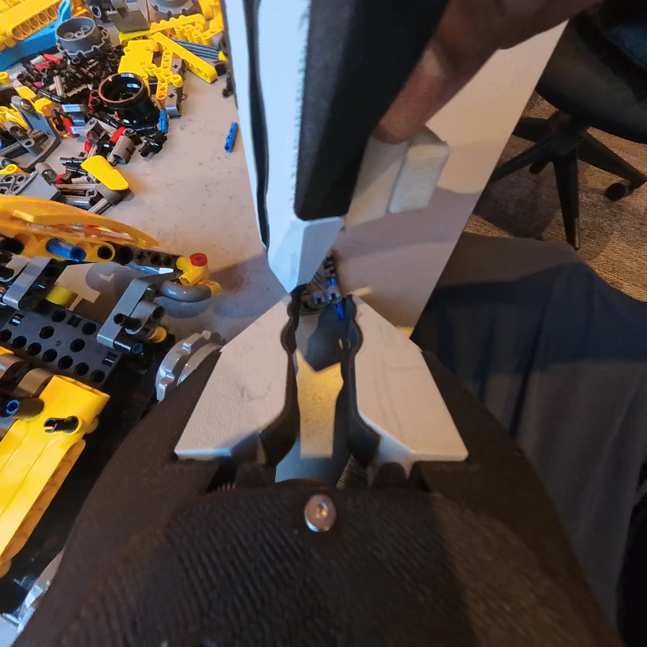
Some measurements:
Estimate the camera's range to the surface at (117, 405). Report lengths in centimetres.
11.7 centimetres
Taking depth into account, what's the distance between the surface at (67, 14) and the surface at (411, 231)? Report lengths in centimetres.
32.2 centimetres
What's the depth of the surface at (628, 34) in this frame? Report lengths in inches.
20.0 inches
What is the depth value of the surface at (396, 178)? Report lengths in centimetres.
8.4 centimetres
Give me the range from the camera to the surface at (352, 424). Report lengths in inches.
2.9 inches
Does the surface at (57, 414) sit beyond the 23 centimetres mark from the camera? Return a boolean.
False
